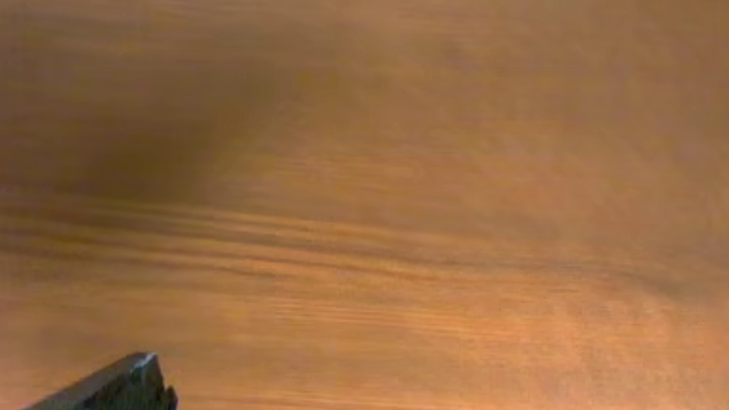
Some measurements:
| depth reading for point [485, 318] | 353mm. |
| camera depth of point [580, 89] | 399mm. |
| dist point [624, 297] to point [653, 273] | 24mm. |
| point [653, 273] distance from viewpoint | 353mm. |
